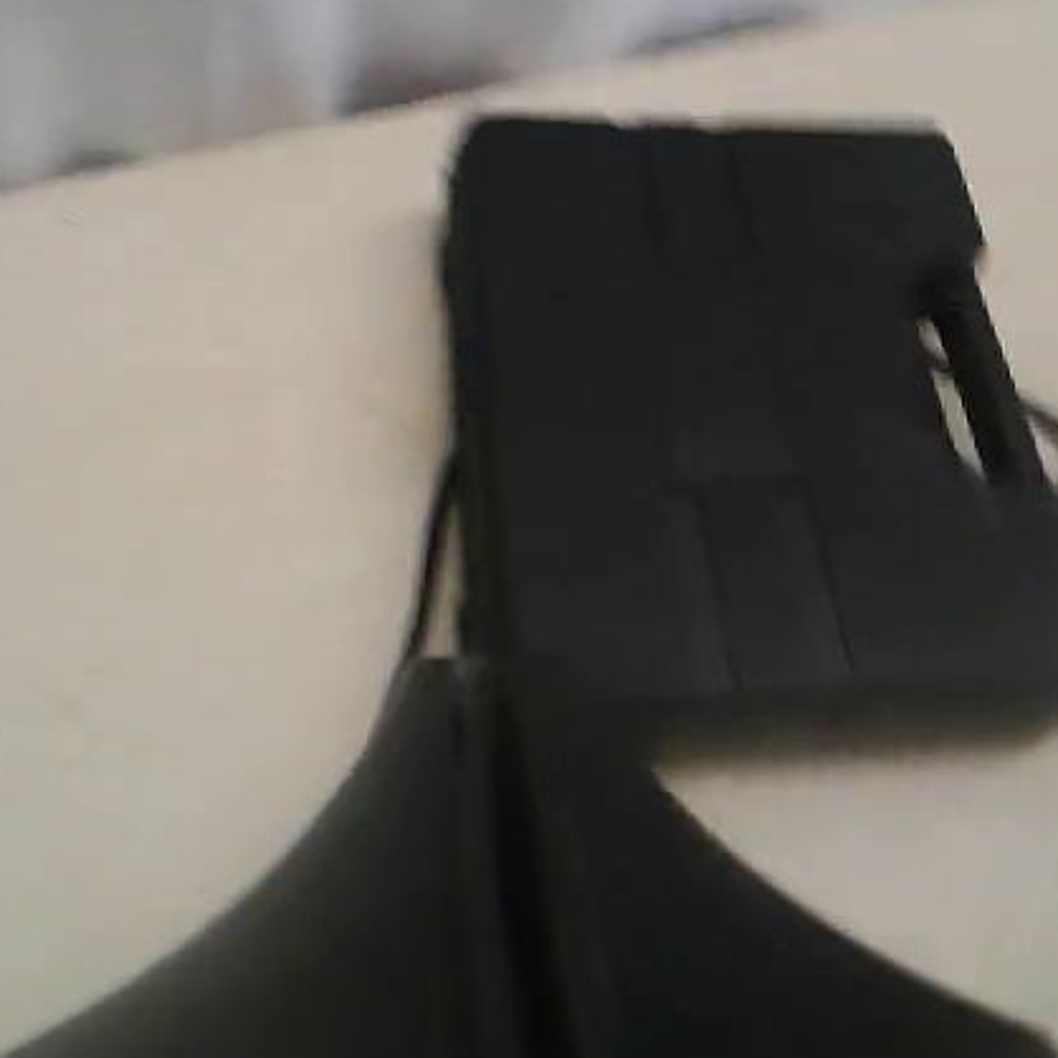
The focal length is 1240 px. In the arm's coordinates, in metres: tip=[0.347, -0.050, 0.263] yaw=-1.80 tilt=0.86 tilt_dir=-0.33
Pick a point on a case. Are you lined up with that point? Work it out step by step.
Case: pixel (742, 403)
Spot straight below the gripper: (365, 1043)
Error right in the picture: about 0.117 m
Error up in the picture: about 0.199 m
Picture right, in the arm's axes = (cos(yaw), sin(yaw)) = (cos(-1.80), sin(-1.80)) = (-0.227, -0.974)
Picture up, in the arm's axes = (-sin(yaw), cos(yaw)) = (0.974, -0.227)
Move = error right * picture right + error up * picture up = 0.117 * (-0.227, -0.974) + 0.199 * (0.974, -0.227) = (0.167, -0.159) m
New position = tip + move = (0.347, -0.050) + (0.167, -0.159) = (0.514, -0.209) m
Length of the move = sqrt(0.167^2 + (-0.159)^2) = 0.231 m
Lined up (within 0.02 m)? 0.231 >= 0.02, so no
